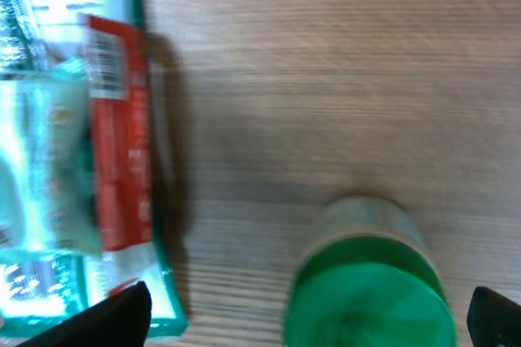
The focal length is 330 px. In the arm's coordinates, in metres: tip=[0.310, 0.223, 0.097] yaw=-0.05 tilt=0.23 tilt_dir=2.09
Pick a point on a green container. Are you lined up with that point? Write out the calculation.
Green container: at (367, 314)
Going straight down, the gripper lands at: (320, 252)
Error right in the image ≈ 0.019 m
Error up in the image ≈ -0.018 m
Image right, in the arm's axes = (cos(yaw), sin(yaw)) = (cos(-0.05), sin(-0.05)) = (0.999, -0.050)
Image up, in the arm's axes = (-sin(yaw), cos(yaw)) = (0.050, 0.999)
Move = error right × image right + error up × image up = 0.019 × (0.999, -0.050) + (-0.018) × (0.050, 0.999) = (0.018, -0.019) m
Target = tip + move = (0.310, 0.223) + (0.018, -0.019) = (0.328, 0.204) m
Distance to move = √(0.018² + (-0.019)²) = 0.026 m
Lined up (within 0.02 m)? 0.026 ≥ 0.02, so no
